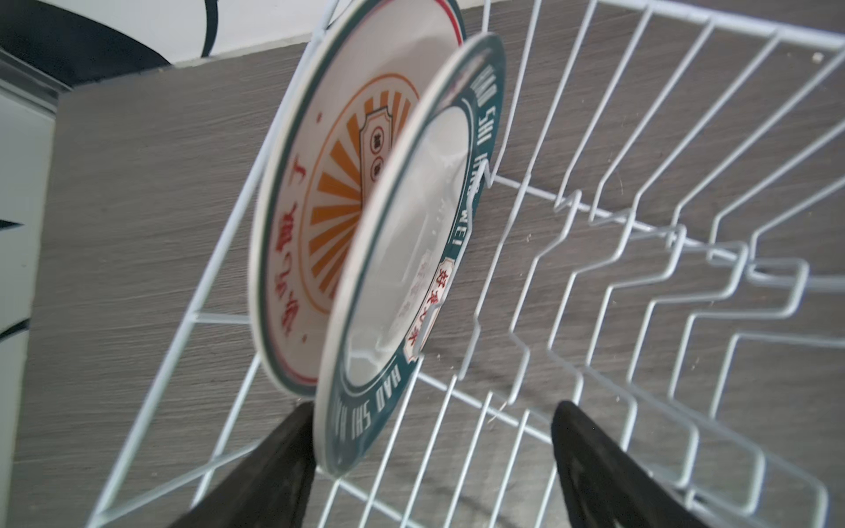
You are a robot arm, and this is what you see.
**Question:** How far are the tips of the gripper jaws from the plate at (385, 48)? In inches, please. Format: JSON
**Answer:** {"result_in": 4.6}

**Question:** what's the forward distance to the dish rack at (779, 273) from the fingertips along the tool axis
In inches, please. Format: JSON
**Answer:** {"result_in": 4.6}

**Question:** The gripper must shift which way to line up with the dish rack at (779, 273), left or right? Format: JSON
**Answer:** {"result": "right"}

